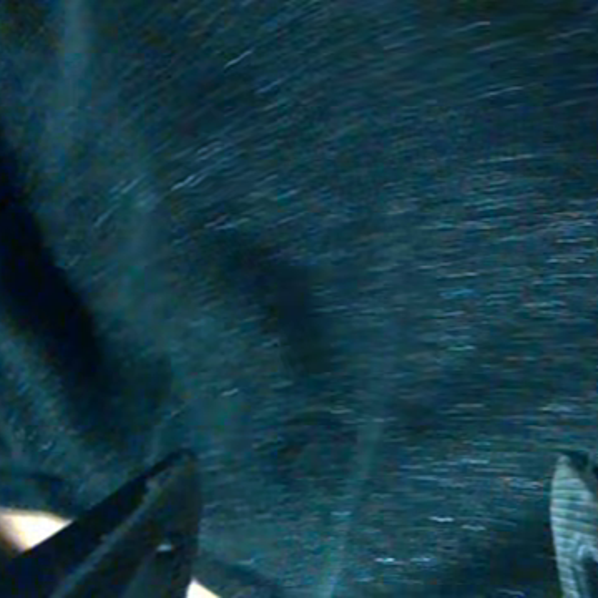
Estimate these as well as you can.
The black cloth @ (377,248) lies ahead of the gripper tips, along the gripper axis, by 11.4 centimeters.
